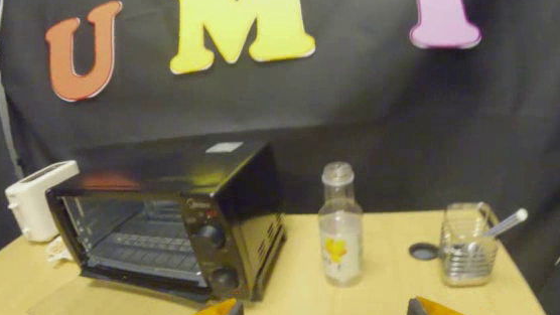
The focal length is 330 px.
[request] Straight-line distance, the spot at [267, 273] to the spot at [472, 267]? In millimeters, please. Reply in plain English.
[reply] Measured in 3D, the distance from the spot at [267, 273] to the spot at [472, 267] is 339 mm.
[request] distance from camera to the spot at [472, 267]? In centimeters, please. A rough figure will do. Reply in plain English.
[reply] Seen from the camera, the spot at [472, 267] lies at a depth of 40 cm.
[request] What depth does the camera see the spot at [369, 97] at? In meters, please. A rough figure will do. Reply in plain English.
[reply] Along the camera's viewing axis, the spot at [369, 97] is 0.69 m out.
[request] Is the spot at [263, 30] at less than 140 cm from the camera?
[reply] yes
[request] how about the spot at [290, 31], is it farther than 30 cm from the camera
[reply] yes
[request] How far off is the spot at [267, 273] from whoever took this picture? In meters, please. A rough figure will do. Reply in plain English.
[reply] The distance between the lens and the spot at [267, 273] is 0.52 m.
